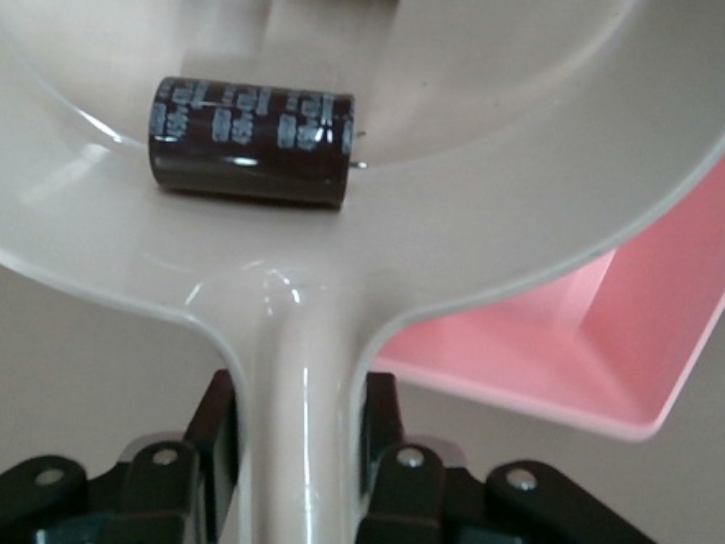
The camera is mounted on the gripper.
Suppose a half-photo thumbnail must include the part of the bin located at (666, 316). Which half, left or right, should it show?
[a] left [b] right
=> b
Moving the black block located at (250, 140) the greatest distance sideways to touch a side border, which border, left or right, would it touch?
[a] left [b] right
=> b
